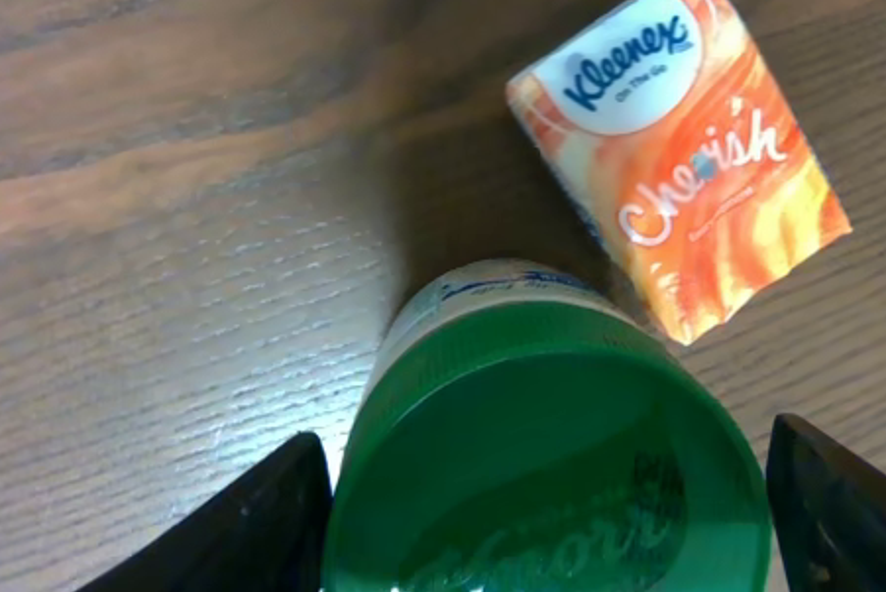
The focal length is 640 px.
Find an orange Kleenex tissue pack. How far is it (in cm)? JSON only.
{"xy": [682, 148], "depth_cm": 14.3}
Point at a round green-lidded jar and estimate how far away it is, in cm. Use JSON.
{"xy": [501, 388], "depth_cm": 8.6}
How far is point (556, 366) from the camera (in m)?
0.086
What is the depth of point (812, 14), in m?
0.173
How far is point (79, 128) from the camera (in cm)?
15.3
